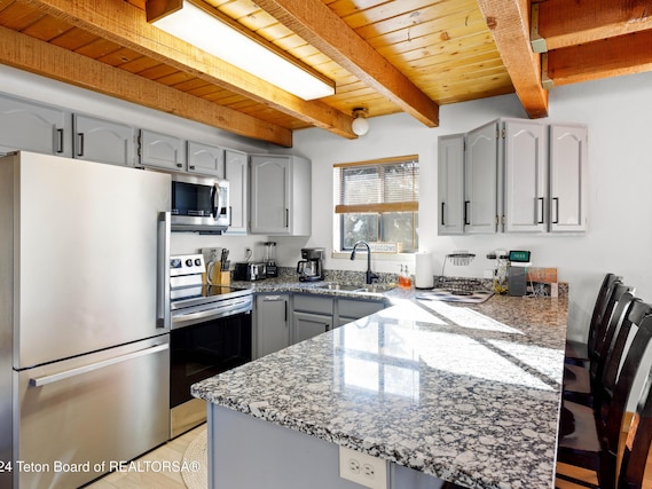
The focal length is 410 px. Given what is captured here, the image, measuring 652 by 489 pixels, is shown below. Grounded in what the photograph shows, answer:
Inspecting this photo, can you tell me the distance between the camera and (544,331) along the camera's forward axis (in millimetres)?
1854

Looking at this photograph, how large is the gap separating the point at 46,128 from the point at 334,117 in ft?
6.76

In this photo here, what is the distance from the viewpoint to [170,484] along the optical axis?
2.20m

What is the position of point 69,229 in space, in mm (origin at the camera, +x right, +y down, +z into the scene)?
(-1313, -76, 2113)

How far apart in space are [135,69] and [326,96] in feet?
4.41

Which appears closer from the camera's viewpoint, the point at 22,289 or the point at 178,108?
the point at 22,289

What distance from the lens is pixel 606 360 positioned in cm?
175

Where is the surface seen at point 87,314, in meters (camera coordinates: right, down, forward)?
(-1.26, 0.37, 2.18)

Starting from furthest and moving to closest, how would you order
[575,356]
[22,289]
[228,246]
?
[228,246] > [575,356] > [22,289]

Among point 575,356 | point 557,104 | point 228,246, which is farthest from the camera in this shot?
point 228,246

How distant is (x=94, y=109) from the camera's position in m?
2.95

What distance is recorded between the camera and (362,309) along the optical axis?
312 centimetres

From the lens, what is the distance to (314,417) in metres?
0.98

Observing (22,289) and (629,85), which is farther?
(629,85)

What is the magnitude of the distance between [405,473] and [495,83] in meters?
2.85

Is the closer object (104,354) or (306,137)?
(104,354)

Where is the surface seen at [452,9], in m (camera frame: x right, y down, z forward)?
(0.63, -1.16, 1.99)

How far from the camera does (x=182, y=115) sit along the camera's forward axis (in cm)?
328

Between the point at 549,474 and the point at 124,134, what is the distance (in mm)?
2974

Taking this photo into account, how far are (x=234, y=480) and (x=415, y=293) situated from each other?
2.20 meters

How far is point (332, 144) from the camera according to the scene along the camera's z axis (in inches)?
160

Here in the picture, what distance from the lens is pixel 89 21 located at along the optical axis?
5.96 feet

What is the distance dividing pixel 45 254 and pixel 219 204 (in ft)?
4.82
